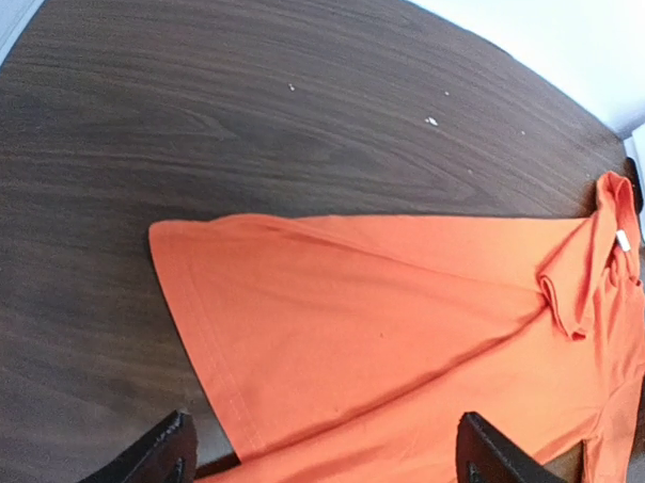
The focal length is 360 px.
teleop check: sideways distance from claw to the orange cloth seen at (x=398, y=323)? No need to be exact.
right: 5cm

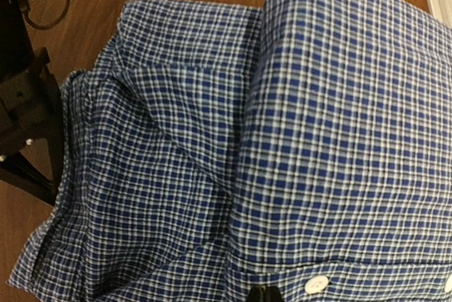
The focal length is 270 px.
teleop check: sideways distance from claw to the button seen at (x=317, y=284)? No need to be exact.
right: 3cm

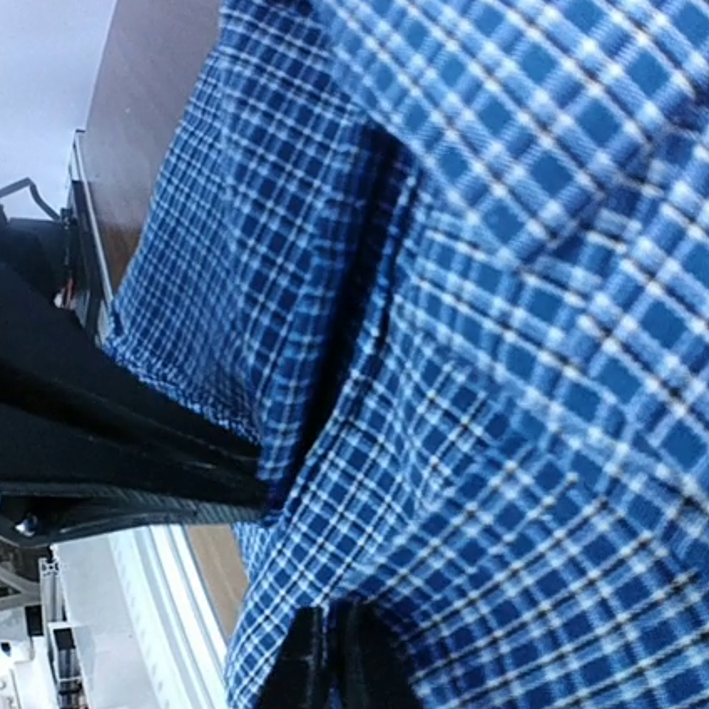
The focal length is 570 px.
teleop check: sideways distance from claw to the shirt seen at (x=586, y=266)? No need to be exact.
right: 3cm

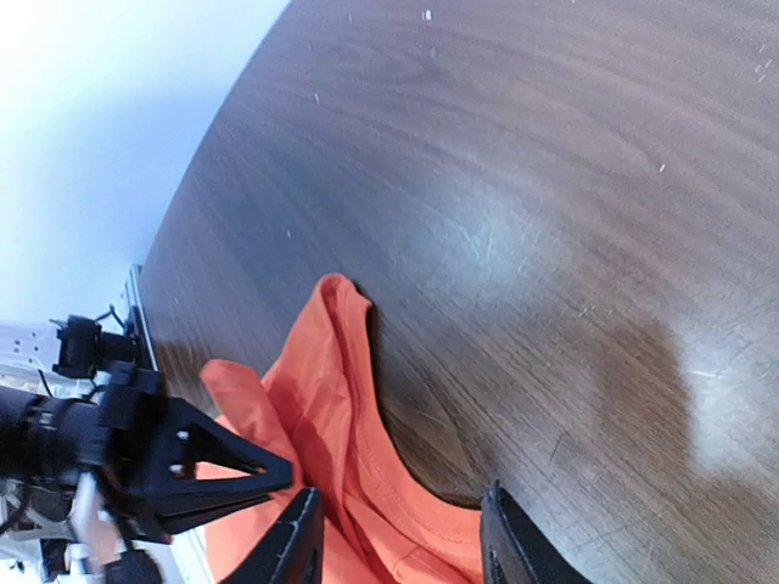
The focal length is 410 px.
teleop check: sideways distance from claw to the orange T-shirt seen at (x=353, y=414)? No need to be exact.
left: 3cm

